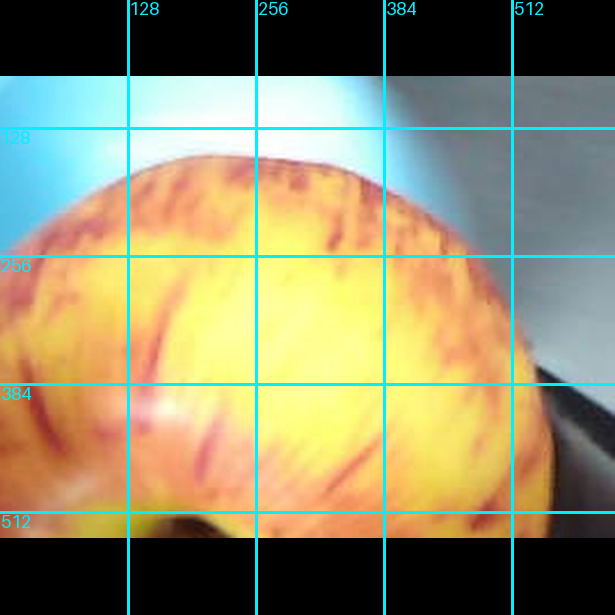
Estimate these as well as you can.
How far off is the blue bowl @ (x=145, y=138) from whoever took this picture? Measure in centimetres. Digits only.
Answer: 26.2
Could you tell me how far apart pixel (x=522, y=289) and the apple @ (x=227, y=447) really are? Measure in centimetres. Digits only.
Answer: 17.5
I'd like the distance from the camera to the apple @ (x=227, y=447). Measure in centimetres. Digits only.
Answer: 9.0
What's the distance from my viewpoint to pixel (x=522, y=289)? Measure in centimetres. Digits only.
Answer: 25.5
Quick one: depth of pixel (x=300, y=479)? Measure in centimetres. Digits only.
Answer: 9.1
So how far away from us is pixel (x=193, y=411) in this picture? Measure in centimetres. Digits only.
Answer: 9.0
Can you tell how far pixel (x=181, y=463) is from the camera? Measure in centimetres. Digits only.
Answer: 9.1
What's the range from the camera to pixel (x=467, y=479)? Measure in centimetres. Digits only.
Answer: 9.6
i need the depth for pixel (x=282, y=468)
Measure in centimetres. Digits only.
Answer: 9.1
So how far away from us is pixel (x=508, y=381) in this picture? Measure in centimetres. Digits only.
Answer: 10.2
